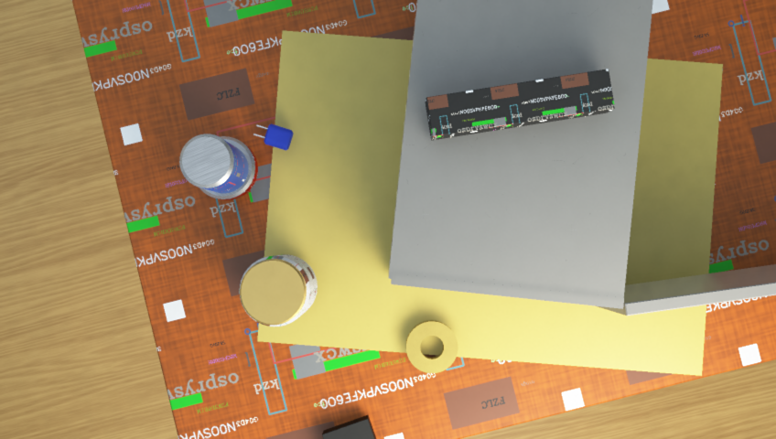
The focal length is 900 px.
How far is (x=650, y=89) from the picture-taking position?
4.076 ft

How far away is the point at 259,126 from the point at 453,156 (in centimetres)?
34.1

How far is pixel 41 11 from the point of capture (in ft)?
7.213

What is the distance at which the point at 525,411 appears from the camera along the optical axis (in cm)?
123.2

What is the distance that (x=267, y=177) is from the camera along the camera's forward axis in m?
1.241

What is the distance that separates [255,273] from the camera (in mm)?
1095

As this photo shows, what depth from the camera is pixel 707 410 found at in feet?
7.128

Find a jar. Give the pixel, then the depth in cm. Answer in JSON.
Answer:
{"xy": [277, 289], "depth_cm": 109.5}

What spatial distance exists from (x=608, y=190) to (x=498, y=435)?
4.258ft

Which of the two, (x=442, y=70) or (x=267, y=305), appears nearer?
(x=442, y=70)

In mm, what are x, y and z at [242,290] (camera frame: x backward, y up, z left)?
(-1095, -86, 178)

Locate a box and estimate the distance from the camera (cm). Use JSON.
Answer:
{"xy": [520, 104], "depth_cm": 96.4}

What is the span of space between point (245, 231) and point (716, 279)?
2.038 feet

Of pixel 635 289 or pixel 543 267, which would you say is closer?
pixel 543 267

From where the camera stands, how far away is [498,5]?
100.4 cm

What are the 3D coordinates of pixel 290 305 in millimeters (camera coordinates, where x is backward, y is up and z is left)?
(-1094, -105, 119)

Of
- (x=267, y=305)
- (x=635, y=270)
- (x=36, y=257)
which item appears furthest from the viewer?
(x=36, y=257)

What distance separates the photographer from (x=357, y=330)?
1.234m

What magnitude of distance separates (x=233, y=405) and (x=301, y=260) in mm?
223
